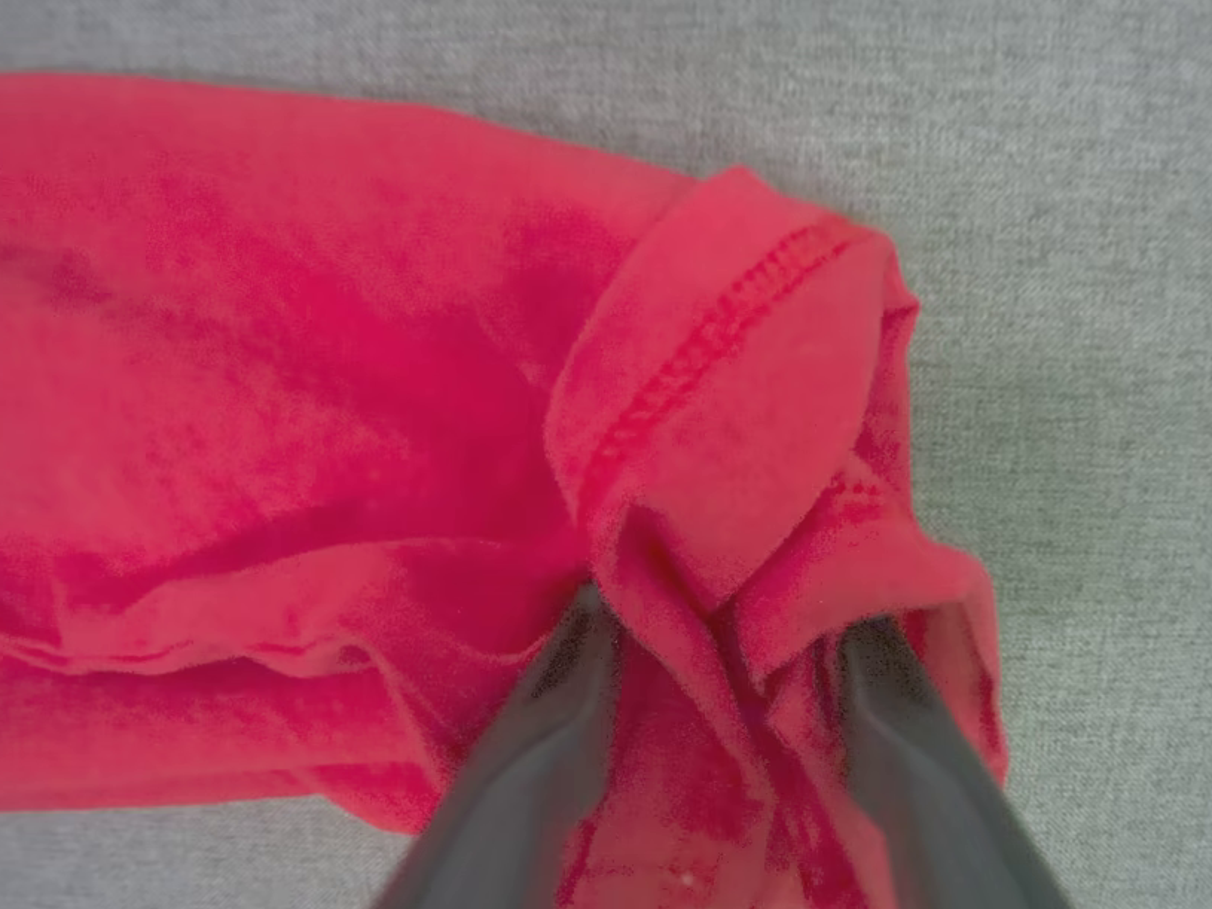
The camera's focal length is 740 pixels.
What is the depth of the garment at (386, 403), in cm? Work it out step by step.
True size ~ 12.7 cm
Endpoints: (346, 808), (416, 108)
Size in pixels = sqrt((416 - 346)**2 + (808 - 108)**2) = 703 px
Depth = focal length * true size / size in pixels = 740 * 12.7 / 703 = 13.4 cm
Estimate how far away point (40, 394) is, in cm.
12.3
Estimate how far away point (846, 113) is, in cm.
11.6
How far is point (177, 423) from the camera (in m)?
0.124
